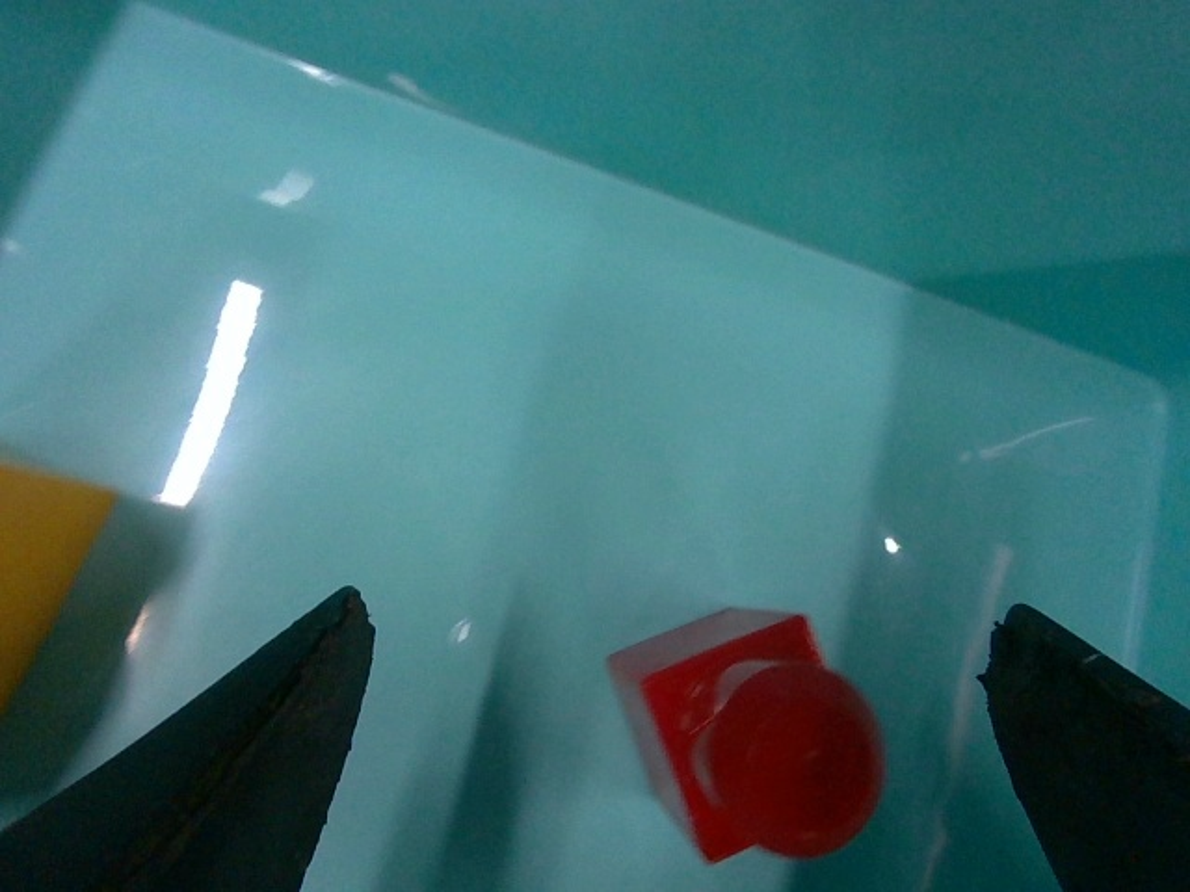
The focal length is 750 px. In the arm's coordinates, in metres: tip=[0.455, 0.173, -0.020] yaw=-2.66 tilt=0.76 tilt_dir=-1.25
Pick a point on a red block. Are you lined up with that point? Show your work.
Red block: pixel (755, 734)
Where the gripper would land if it went straight down: (613, 632)
Error right in the image ≈ 0.008 m
Error up in the image ≈ -0.012 m
Image right, in the arm's axes = (cos(yaw), sin(yaw)) = (cos(-2.66), sin(-2.66)) = (-0.886, -0.463)
Image up, in the arm's axes = (-sin(yaw), cos(yaw)) = (0.463, -0.886)
Move = error right × image right + error up × image up = 0.008 × (-0.886, -0.463) + (-0.012) × (0.463, -0.886) = (-0.013, 0.007) m
Target = tip + move = (0.455, 0.173) + (-0.013, 0.007) = (0.442, 0.180) m
Length of the move = √((-0.013)² + 0.007²) = 0.015 m
Lined up (within 0.02 m)? 0.015 < 0.02, so yes
